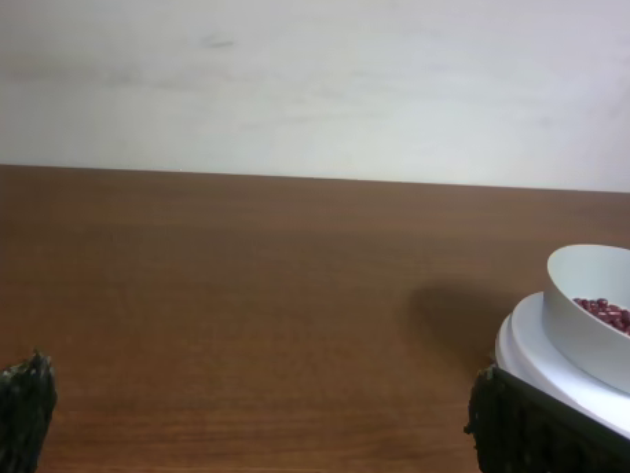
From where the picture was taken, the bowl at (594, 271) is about 0.328 meters away.
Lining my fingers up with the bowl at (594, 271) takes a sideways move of 0.241 meters to the right.
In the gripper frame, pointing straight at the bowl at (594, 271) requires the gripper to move down.
